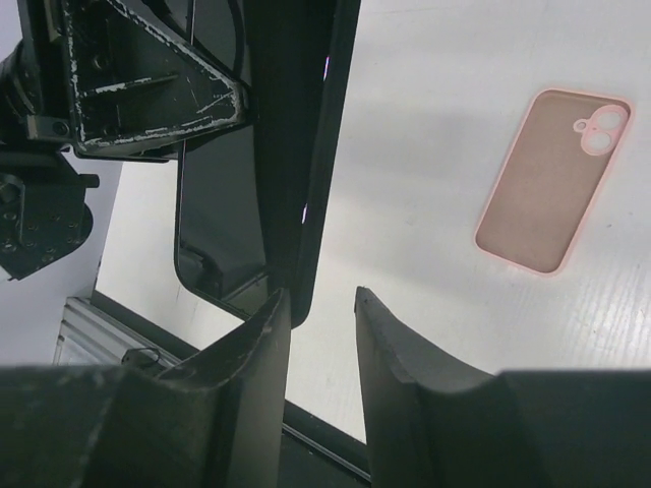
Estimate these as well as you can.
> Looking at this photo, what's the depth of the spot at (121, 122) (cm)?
17.8 cm.
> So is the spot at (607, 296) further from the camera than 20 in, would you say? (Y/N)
N.
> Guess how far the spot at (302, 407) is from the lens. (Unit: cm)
43.9 cm.
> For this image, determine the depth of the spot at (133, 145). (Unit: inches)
7.0 in.
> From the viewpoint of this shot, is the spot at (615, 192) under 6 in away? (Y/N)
N.
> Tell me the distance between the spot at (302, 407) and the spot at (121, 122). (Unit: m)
0.356 m.
